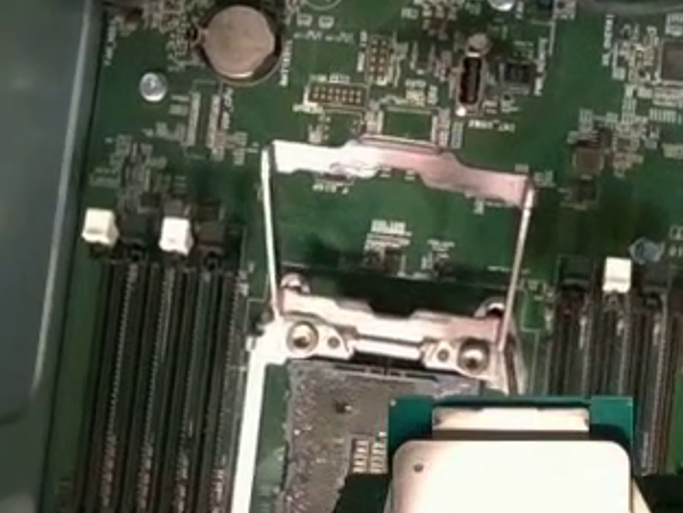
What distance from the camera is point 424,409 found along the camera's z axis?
0.536 feet

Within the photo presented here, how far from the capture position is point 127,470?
0.825ft

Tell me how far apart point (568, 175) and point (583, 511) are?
0.347 feet

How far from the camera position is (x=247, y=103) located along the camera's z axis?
0.246 meters

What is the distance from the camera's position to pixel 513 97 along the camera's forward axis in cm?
23.5

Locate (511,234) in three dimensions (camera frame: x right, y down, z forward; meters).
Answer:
(0.047, -0.006, 0.237)

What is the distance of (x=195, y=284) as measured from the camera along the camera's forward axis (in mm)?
246

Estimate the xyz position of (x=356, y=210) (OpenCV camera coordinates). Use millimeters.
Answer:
(5, -13, 242)

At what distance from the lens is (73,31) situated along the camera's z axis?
0.240m

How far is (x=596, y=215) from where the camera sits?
0.232m

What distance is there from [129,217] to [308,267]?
4.9cm

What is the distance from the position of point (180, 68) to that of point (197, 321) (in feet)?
0.232

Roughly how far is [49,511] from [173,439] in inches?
1.57

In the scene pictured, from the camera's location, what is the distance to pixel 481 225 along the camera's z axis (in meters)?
0.237
